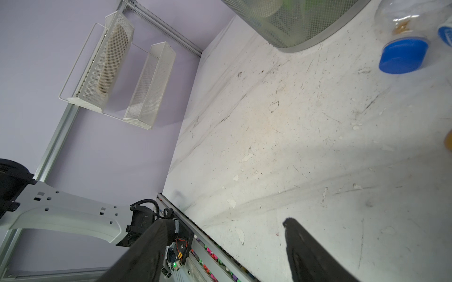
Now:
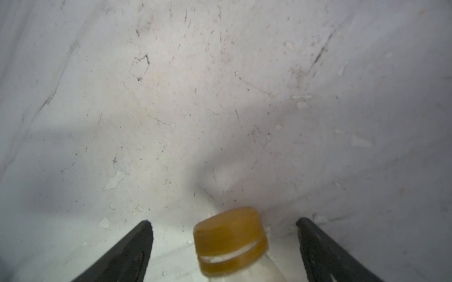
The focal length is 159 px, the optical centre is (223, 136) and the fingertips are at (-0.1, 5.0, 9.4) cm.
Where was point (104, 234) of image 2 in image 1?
[234, 183]
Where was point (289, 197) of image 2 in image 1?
[340, 173]
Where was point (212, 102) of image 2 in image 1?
[307, 124]
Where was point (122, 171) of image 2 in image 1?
[252, 153]
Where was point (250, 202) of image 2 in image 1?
[318, 174]
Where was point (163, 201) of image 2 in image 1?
[270, 169]
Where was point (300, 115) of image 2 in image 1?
[354, 133]
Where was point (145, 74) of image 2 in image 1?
[275, 109]
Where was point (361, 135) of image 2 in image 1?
[388, 144]
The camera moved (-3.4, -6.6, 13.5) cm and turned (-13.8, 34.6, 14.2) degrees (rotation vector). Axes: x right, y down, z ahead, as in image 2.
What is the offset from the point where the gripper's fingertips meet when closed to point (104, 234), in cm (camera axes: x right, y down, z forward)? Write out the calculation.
Same point in image 1: (234, 183)
Lens distortion: small
With the camera's turn undone = (234, 183) rotated by (13.8, -34.6, -14.2) degrees = (140, 155)
Disparity in y = 155 − 234 = -79 px
Pixels from centre = 155 − 136 = 19 px
Depth = (focal length × move down − pixels from centre × move ahead) / disparity = (159 × (-6.6) − 19 × 13.5) / (-79) = (-1049.4 − 256.5) / (-79) = -1305.9 / (-79) = 16.5 cm
Right of the camera ≈ -12.4 cm
Down from the camera ≈ 9.5 cm
From the fingertips = (right, down, depth) − fingertips = (-12.4, 9.5, 16.5) − (-0.1, 5.0, 9.4) = (-12.3, 4.5, 7.1) cm
If I closed now, would that point be between the fingertips? no
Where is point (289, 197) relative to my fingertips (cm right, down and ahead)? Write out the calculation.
Same point in image 1: (340, 173)
Lens distortion: small
With the camera's turn undone = (340, 173) rotated by (13.8, -34.6, -14.2) degrees = (228, 117)
Disparity in y = 117 − 197 = -80 px
Pixels from centre = 117 − 136 = -19 px
Depth = (focal length × move down − pixels from centre × move ahead) / disparity = (159 × (-6.6) − (-19) × 13.5) / (-80) = (-1049.4 − (-256.5)) / (-80) = -792.9 / (-80) = 9.9 cm
Right of the camera ≈ 4.1 cm
Down from the camera ≈ 3.6 cm
From the fingertips = (right, down, depth) − fingertips = (4.1, 3.6, 9.9) − (-0.1, 5.0, 9.4) = (4.2, -1.4, 0.5) cm
If I closed now, would that point be between the fingertips? maybe
